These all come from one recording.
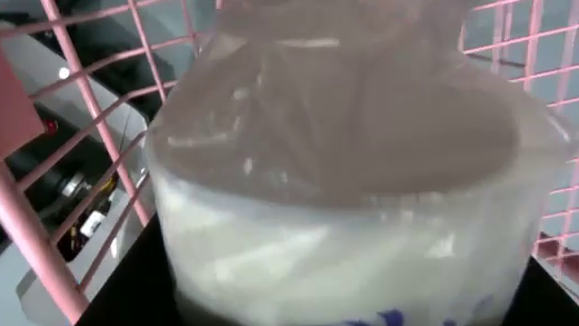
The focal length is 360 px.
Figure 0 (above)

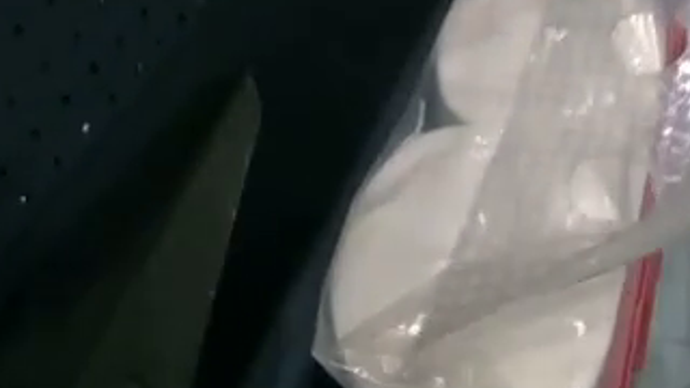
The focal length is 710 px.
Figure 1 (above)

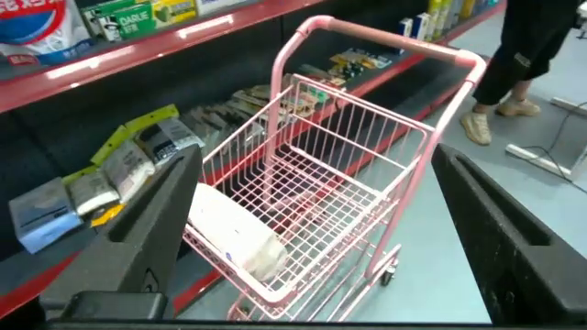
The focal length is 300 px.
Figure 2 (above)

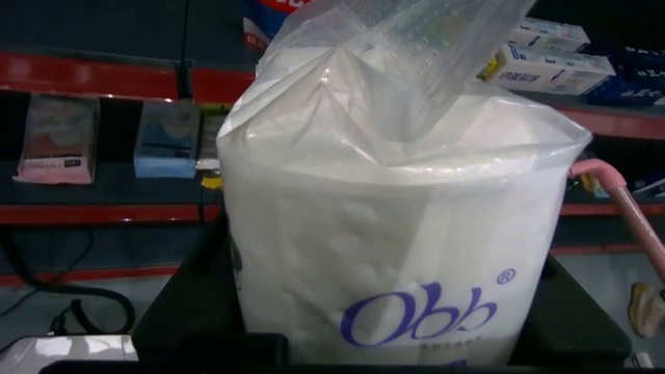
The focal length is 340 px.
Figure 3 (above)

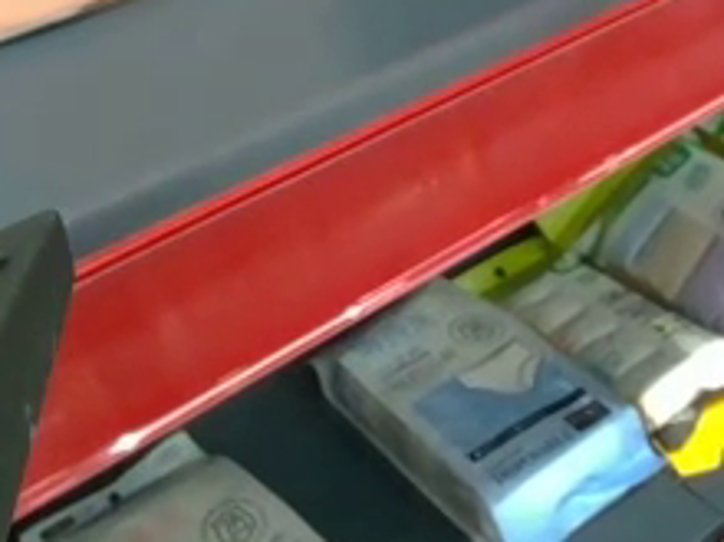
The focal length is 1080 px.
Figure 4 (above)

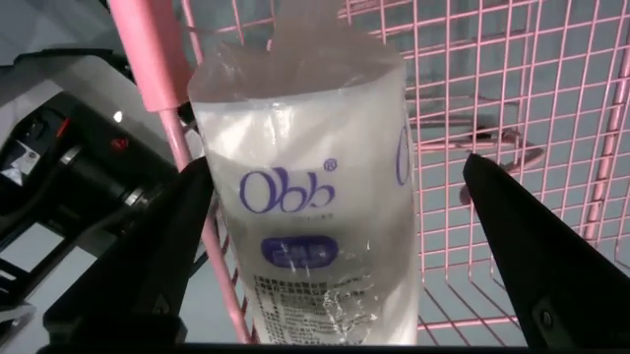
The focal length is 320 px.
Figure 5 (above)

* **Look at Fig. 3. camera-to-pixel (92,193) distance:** 69.8 centimetres
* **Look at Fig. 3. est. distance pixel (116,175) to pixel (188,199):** 15.3 centimetres
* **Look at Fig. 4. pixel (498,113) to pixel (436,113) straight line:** 2.0 centimetres
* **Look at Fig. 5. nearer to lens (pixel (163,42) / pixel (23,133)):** pixel (163,42)
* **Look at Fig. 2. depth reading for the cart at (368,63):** 131.5 centimetres
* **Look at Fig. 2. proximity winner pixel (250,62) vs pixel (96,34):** pixel (96,34)
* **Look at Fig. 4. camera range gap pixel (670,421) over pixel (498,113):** 41.8 centimetres
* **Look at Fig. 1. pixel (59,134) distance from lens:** 42.8 centimetres
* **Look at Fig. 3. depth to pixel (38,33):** 35.6 centimetres
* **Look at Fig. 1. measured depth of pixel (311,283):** 35.7 centimetres
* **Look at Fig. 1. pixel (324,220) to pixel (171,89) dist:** 15.3 centimetres
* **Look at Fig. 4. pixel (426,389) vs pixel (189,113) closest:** pixel (189,113)
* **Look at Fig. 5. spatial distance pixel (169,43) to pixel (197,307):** 101.2 centimetres
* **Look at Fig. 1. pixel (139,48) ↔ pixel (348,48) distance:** 12.9 centimetres
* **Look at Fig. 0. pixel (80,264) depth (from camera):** 68.5 centimetres
